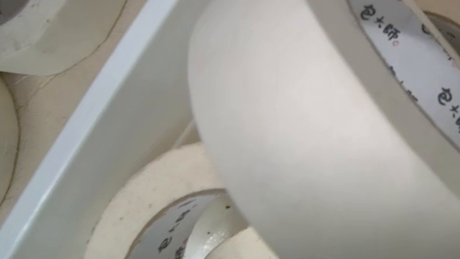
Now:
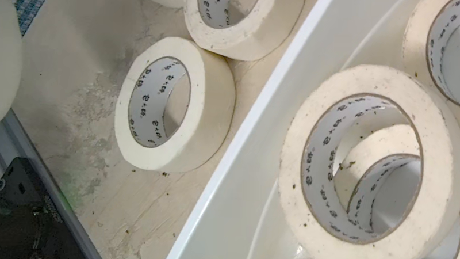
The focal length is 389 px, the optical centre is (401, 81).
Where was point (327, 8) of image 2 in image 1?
[143, 57]
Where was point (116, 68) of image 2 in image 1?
out of view
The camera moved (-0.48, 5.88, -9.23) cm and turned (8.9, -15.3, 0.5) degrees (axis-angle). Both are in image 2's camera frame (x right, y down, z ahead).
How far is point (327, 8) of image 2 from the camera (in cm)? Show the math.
In image 1: (143, 57)
Lens distortion: small, but non-square pixels can throw off triangulation
Depth ~ 24.9 cm
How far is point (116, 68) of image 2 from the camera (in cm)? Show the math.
In image 1: out of view, so can't triangulate
Depth ~ 45.9 cm
